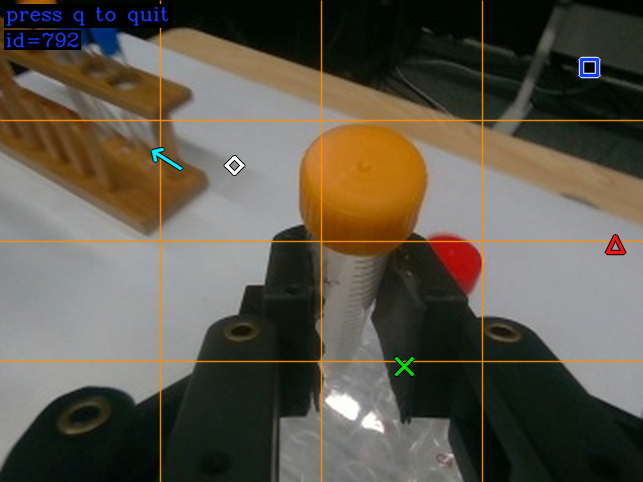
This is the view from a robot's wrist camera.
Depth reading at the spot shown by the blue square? 178.3 centimeters
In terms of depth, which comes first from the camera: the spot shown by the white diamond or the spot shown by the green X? the spot shown by the green X
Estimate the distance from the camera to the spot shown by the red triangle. 33.0 centimeters
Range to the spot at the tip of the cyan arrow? 34.5 centimeters
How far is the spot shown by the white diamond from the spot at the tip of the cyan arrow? 6.6 centimeters
